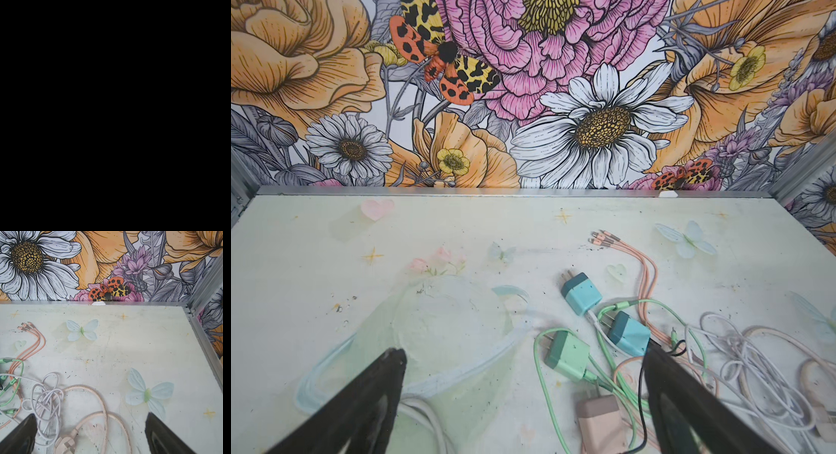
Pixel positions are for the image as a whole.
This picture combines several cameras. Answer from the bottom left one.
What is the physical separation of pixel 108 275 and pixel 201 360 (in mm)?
353

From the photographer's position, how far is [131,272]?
1.401 feet

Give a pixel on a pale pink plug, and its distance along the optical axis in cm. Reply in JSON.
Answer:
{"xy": [64, 444], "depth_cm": 19.8}

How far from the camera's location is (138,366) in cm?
33.3

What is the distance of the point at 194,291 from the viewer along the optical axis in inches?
19.70

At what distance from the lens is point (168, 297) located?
0.51 meters

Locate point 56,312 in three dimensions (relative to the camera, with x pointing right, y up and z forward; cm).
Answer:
(-19.4, 9.6, 41.5)

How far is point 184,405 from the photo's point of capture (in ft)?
0.96

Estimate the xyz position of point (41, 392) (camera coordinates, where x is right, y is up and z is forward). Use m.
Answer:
(-0.163, -0.108, 0.262)

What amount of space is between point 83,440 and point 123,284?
1.442ft

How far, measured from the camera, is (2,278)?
395mm

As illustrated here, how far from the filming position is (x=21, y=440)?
0.06 m

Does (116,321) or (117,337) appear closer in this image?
(117,337)

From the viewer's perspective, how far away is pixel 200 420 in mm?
280

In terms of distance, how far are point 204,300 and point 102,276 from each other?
353 millimetres

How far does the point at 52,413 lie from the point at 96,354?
169mm

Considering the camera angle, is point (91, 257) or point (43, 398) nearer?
point (43, 398)

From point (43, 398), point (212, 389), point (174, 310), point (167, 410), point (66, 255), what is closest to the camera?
point (43, 398)
